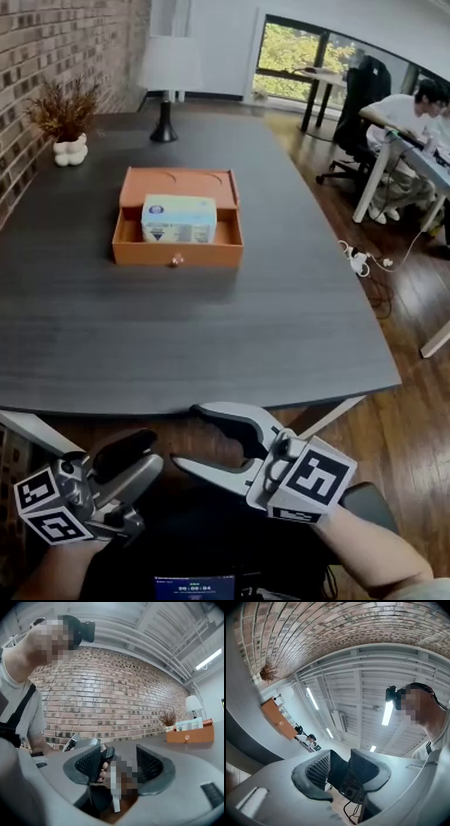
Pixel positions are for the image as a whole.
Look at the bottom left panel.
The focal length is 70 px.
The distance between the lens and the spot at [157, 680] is 43.5 in.
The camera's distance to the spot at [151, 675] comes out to 42.7 in.
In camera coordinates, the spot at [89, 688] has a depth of 27.3 in.
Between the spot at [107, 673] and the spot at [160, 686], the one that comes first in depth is the spot at [107, 673].
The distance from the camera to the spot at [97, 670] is 31.0 in.
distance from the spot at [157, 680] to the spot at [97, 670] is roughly 46.9 in
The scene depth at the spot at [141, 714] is 30.0 in.
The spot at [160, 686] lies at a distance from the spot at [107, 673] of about 42.0 in.
